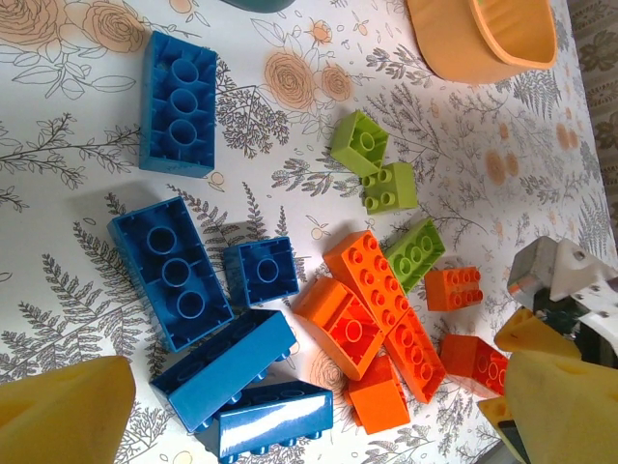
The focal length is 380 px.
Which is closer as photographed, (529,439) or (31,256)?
(529,439)

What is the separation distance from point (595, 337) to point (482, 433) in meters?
0.153

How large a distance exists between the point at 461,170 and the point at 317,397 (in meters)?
0.263

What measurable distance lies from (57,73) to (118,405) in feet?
0.519

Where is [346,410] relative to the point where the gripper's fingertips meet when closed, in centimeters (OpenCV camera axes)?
(2.0, 8.0, 14.8)

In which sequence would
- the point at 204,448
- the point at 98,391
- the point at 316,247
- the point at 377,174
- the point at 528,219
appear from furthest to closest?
1. the point at 528,219
2. the point at 377,174
3. the point at 316,247
4. the point at 204,448
5. the point at 98,391

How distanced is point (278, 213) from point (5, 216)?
0.433 feet

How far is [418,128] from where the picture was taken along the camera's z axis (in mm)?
330

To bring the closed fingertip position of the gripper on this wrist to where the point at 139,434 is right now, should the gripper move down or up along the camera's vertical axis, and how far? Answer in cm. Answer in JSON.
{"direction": "down", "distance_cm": 5.8}

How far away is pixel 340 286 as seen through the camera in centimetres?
22.7

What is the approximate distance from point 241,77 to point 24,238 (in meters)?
0.145

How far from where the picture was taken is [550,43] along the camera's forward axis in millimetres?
377

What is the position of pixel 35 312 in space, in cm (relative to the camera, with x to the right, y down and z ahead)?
(-11.5, 3.3, 15.5)

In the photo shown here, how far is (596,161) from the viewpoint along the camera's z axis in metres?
0.603

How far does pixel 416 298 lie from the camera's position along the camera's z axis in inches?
11.68

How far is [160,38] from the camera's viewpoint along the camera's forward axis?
181 mm

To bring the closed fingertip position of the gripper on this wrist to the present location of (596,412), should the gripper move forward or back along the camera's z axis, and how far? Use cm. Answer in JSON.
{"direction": "back", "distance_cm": 2.9}

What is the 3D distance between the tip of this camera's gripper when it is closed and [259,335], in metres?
0.090

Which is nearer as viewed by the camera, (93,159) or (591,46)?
(93,159)

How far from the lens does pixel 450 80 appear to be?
0.366 meters

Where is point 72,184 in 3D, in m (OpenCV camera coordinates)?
(-0.109, -0.022, 0.169)

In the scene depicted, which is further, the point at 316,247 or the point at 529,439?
the point at 316,247

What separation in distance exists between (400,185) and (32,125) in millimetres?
205

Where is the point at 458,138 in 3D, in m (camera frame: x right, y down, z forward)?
(0.143, -0.092, 0.367)

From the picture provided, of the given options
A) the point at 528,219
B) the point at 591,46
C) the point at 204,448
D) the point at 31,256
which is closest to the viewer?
the point at 31,256

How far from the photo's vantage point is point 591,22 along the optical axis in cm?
64.9

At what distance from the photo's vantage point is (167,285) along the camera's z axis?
0.174m
